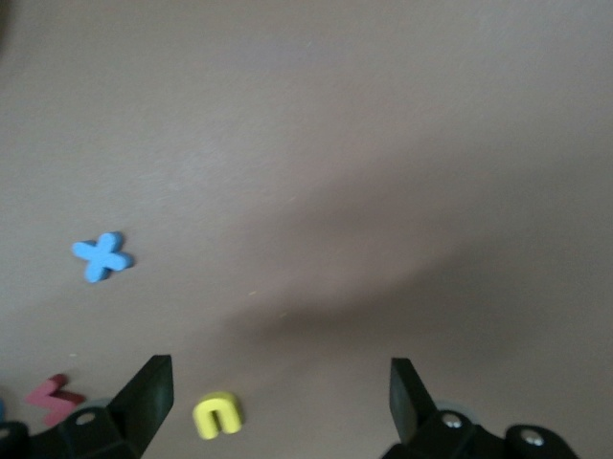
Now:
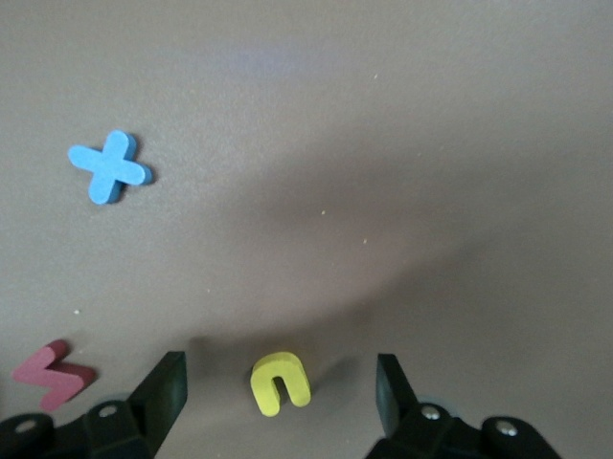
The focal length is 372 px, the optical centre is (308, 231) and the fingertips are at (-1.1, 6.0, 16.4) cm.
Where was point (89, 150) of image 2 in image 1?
[87, 245]
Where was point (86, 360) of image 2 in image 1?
[79, 390]
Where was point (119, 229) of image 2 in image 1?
[106, 298]
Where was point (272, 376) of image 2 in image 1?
[211, 409]
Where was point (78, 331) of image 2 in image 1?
[73, 368]
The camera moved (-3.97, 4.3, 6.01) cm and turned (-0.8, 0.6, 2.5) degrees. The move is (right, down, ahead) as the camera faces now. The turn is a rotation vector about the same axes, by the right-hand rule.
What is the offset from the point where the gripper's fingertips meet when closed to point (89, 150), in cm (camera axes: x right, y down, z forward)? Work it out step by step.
In image 1: (87, 245)
Lens distortion: small
With the camera's turn undone = (87, 245) rotated by (0.8, -0.6, -2.5) degrees = (83, 250)
Shift in y = 250 - 150 = 100 px
Pixels from centre = 250 - 231 = 19 px
Depth = (focal length * move down - pixels from centre * move ahead) / shift = (372 * 4.3 - 19 * 6.01) / 100 = (1599.6 - 114.19) / 100 = 1485.41 / 100 = 14.9 cm
Right of the camera = (x - centre x) * depth / focal length = (89 - 308) * 14.9 / 372 = -8.8 cm
Down from the camera = (y - centre y) * depth / focal length = (150 - 231) * 14.9 / 372 = -3.2 cm
From the fingertips = (right, down, depth) - fingertips = (-8.8, -3.2, 14.9) - (-1.1, 6.0, 16.4) = (-7.7, -9.2, -1.5) cm
Between the fingers? no
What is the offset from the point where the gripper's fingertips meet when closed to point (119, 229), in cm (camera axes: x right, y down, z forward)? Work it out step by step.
In image 1: (106, 298)
Lens distortion: small
With the camera's turn undone = (106, 298) rotated by (0.8, -0.6, -2.5) degrees = (104, 302)
Shift in y = 302 - 229 = 73 px
Pixels from centre = 302 - 231 = 71 px
Depth = (focal length * move down - pixels from centre * move ahead) / shift = (372 * 4.3 - 71 * 6.01) / 73 = (1599.6 - 426.71) / 73 = 1172.89 / 73 = 16.1 cm
Right of the camera = (x - centre x) * depth / focal length = (119 - 308) * 16.1 / 372 = -8.2 cm
Down from the camera = (y - centre y) * depth / focal length = (229 - 231) * 16.1 / 372 = -0.1 cm
From the fingertips = (right, down, depth) - fingertips = (-8.2, -0.1, 16.1) - (-1.1, 6.0, 16.4) = (-7.1, -6.1, -0.3) cm
Between the fingers? no
